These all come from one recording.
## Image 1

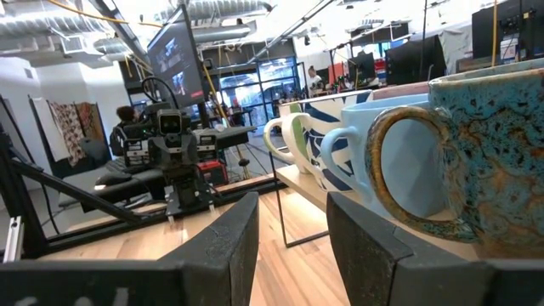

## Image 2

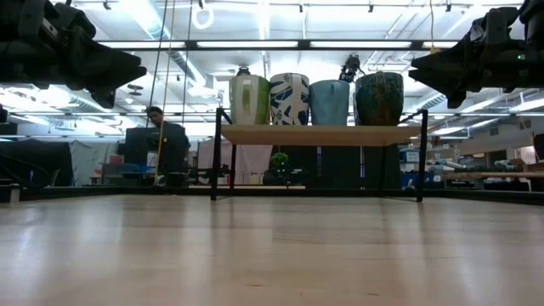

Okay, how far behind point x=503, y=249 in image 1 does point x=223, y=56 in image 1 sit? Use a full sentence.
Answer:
Along the viewing axis, point x=223, y=56 in image 1 lies beyond point x=503, y=249 in image 1 by 533.9 cm.
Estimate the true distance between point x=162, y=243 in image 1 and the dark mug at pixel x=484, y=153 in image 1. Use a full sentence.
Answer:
Taking depth into account, point x=162, y=243 in image 1 and the dark mug at pixel x=484, y=153 in image 1 are 60.8 cm apart.
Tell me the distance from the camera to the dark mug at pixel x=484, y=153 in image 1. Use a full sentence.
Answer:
Measured from the camera, the dark mug at pixel x=484, y=153 in image 1 is 12.8 cm away.
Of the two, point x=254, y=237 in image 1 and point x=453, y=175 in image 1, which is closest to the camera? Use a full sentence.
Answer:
Of point x=254, y=237 in image 1 and point x=453, y=175 in image 1, the camera is closer to point x=254, y=237 in image 1.
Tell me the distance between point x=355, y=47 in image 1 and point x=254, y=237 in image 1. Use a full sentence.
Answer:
The Euclidean distance from point x=355, y=47 in image 1 to point x=254, y=237 in image 1 measures 572.2 cm.
